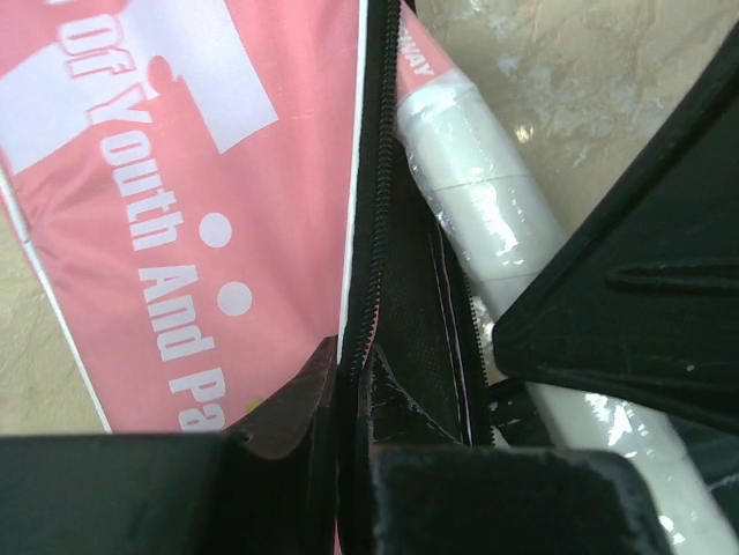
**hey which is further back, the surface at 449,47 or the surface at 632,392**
surface at 449,47

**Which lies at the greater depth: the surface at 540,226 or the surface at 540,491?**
surface at 540,226

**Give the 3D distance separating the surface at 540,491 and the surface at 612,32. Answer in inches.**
8.5

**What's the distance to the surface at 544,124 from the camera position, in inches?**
7.4

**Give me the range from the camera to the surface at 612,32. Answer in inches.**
7.5

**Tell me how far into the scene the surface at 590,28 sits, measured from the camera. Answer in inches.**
7.5

